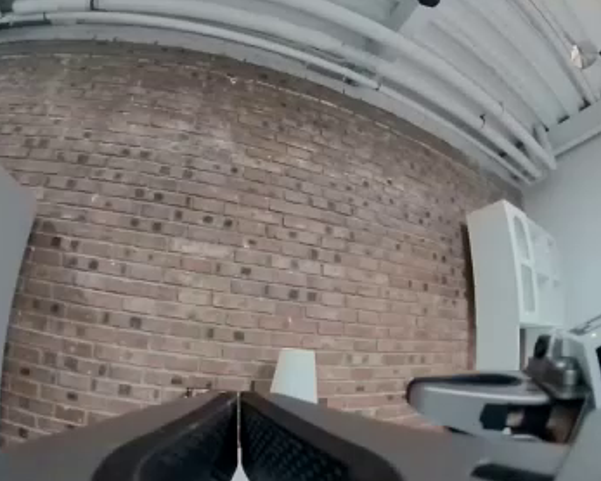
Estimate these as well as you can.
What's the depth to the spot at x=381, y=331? 111.1 cm
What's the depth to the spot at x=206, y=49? 117.1 cm
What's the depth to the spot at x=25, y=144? 66.6 cm
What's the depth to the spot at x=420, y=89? 139.9 cm
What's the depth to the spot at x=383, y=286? 117.6 cm
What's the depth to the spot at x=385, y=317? 113.7 cm
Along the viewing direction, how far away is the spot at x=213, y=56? 118.1 cm
